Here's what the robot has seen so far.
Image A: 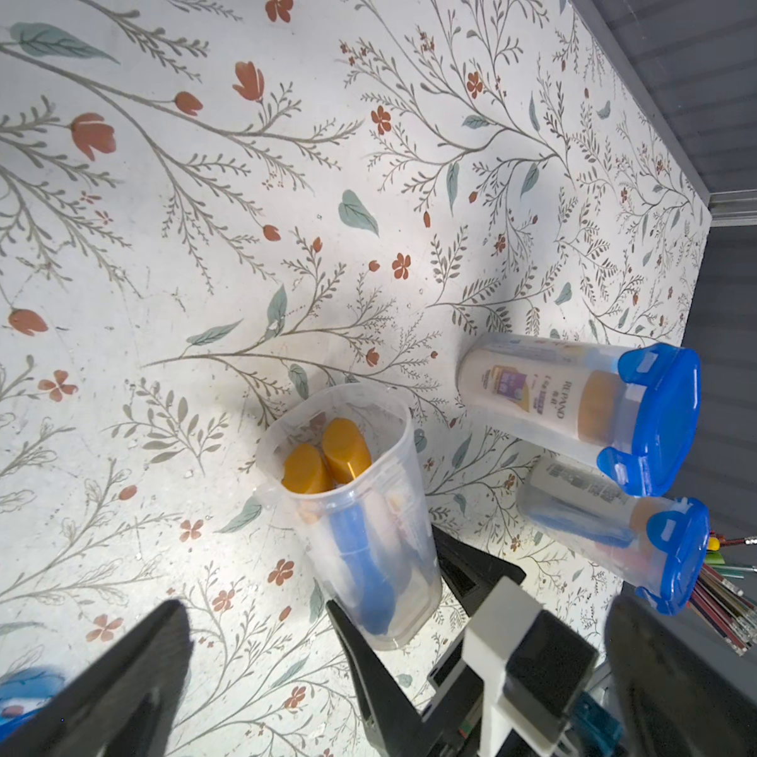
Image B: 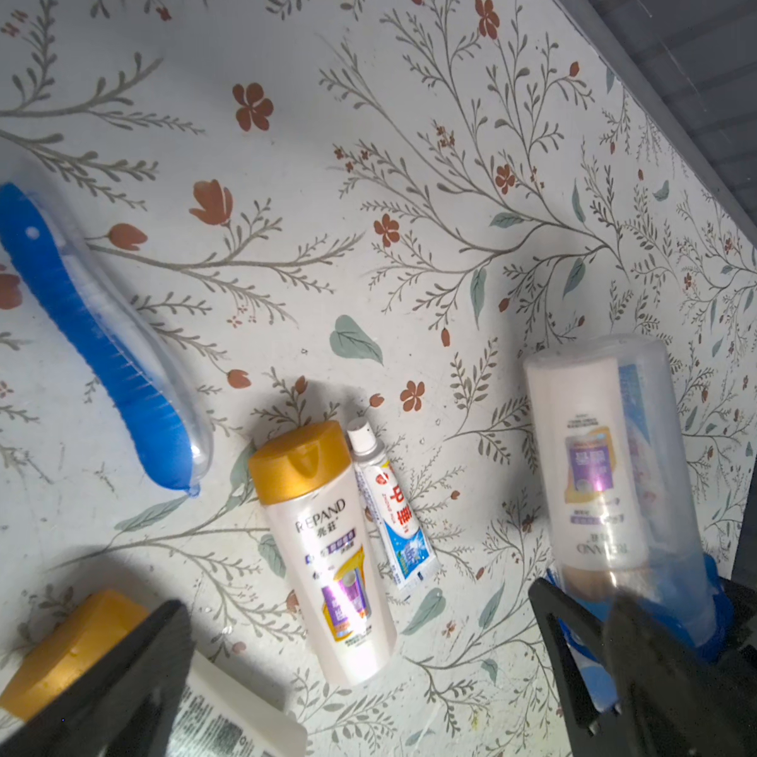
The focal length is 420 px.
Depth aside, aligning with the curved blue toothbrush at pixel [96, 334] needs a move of 9.5 centimetres left and 3.8 centimetres up.
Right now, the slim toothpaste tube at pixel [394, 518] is 11.8 centimetres from the gripper tips.
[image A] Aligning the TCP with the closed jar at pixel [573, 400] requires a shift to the right.
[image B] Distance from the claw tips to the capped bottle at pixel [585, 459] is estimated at 13.6 centimetres.
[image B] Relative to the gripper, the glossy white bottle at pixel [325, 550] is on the left.
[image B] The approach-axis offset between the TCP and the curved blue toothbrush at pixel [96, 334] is 6.6 centimetres.
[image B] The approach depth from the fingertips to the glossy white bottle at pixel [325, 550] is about 6.9 centimetres.
